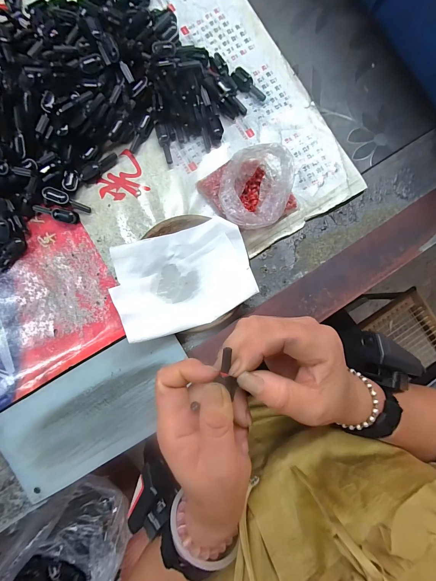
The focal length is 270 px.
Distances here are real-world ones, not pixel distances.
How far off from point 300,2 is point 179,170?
9.09 inches

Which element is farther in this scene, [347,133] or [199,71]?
[347,133]

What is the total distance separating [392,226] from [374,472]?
0.234m

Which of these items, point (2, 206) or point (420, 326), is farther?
point (420, 326)

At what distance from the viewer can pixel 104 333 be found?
267 mm

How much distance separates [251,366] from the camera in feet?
0.567

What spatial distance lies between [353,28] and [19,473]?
0.577 m

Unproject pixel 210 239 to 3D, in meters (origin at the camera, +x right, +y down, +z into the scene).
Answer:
(-0.008, -0.049, 0.257)

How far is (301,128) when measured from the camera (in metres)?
0.285

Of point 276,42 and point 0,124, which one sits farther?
point 276,42

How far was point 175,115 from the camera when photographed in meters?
0.268

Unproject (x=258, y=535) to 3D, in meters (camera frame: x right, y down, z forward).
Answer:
(0.032, 0.197, 0.213)

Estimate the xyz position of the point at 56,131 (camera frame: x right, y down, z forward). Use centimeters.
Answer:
(-15.3, -15.0, 25.1)

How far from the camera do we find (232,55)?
289 mm

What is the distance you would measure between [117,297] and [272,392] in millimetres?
157

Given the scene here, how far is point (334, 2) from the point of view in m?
0.293

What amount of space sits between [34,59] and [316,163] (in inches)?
11.44

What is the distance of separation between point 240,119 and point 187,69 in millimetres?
67

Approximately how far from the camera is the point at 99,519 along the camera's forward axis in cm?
40.4

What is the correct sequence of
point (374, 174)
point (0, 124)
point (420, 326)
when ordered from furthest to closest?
point (420, 326)
point (374, 174)
point (0, 124)

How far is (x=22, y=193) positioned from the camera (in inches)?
10.21

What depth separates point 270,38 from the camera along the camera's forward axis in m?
0.288

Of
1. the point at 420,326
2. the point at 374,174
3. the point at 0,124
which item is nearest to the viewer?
the point at 0,124
